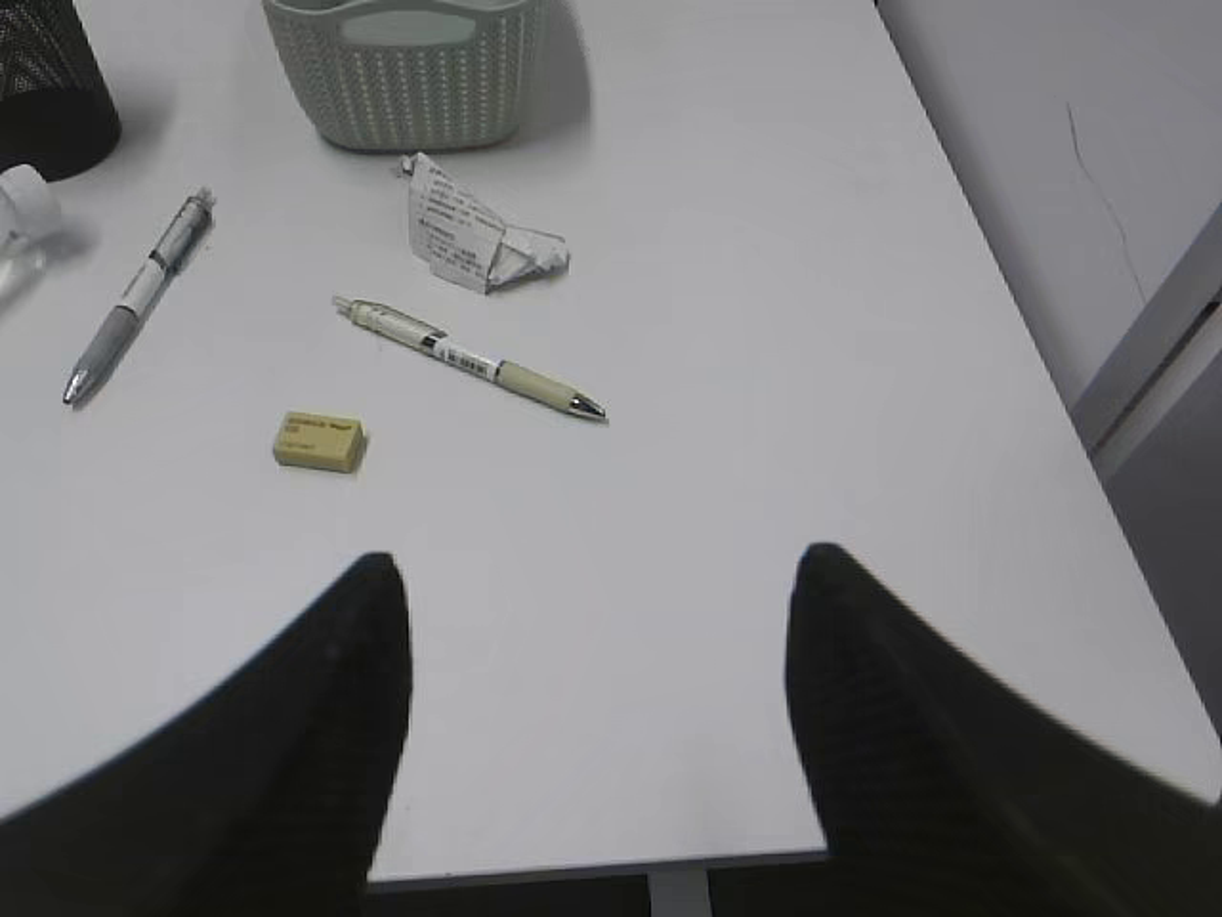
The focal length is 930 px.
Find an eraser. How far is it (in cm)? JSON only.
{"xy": [329, 444], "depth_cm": 39.6}
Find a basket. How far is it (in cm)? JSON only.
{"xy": [388, 75], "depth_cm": 48.4}
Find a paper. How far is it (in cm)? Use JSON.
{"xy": [472, 249], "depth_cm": 46.0}
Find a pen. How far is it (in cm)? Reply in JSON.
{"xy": [375, 316], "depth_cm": 44.6}
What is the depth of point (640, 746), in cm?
33.6
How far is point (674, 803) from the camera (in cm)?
32.5
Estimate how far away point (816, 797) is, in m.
0.111
